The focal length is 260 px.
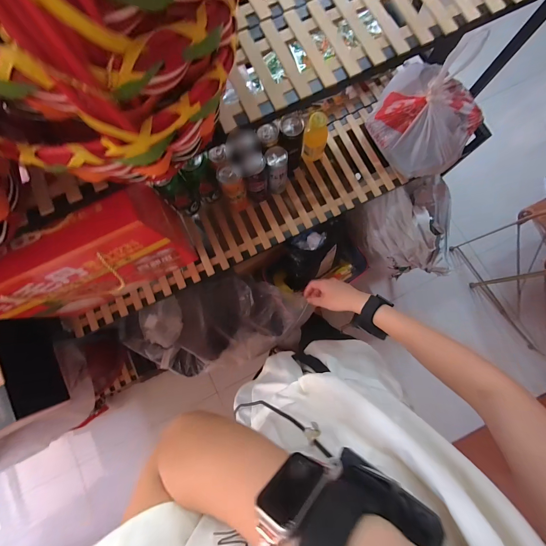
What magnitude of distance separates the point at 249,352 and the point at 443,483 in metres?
0.733

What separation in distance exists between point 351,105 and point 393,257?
1.507ft

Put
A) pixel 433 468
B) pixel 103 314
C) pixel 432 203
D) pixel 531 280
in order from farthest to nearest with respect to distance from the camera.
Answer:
pixel 531 280, pixel 432 203, pixel 103 314, pixel 433 468

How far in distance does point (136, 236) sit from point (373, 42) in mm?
475

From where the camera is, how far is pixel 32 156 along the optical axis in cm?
24.2

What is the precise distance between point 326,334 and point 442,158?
925 millimetres

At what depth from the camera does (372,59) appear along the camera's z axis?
1.256 ft

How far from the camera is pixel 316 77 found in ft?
1.257

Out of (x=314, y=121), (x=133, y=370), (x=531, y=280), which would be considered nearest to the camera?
(x=314, y=121)

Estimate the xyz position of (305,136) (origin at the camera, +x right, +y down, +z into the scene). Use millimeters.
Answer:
(79, -330, 623)

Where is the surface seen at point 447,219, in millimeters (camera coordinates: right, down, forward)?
(552, -171, 815)

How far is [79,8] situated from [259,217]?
1.783ft

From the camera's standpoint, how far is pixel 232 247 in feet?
2.212

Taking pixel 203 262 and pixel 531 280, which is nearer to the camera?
pixel 203 262

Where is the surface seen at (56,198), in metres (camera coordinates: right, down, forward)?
(-0.309, -0.106, 0.367)

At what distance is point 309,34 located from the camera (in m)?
0.395

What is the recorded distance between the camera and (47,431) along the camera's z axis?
732mm

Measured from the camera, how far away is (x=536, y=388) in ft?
3.962

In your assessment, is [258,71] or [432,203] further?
[432,203]

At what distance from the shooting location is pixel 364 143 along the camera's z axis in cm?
69.7

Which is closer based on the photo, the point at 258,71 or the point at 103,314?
the point at 258,71

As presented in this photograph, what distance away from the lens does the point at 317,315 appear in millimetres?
1322

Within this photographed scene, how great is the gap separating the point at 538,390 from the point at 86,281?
183.4 centimetres
